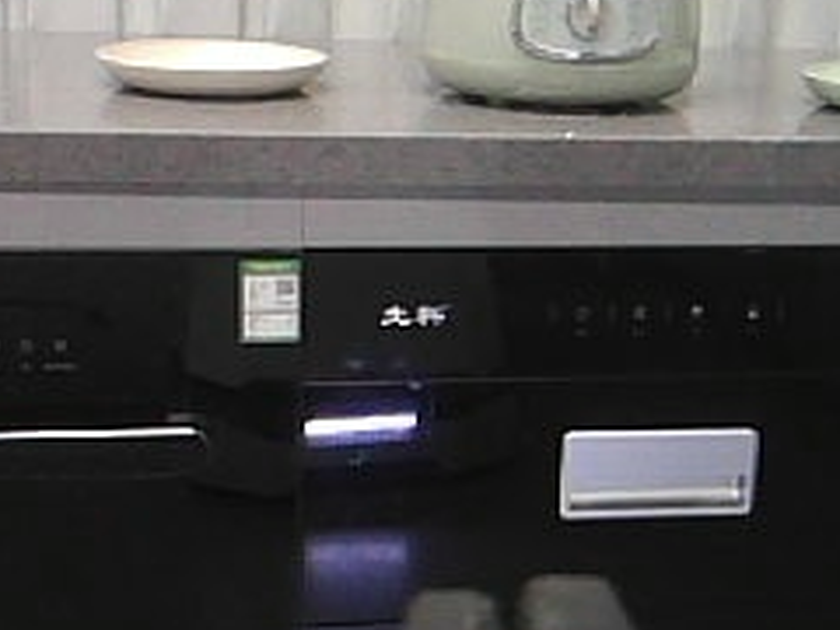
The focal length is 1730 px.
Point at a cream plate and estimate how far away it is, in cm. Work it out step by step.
Position in the image: (159, 61)
Endpoints: (110, 68), (320, 68)
Span in the image = 320 - 110 = 210 px
Real span ≈ 17.3 cm
Depth = focal length * real span / span in the image = 1730 * 17.3 / 210 = 142.5 cm
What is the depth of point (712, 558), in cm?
145.8
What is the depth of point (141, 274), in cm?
131.2
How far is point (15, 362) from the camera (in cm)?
131.2
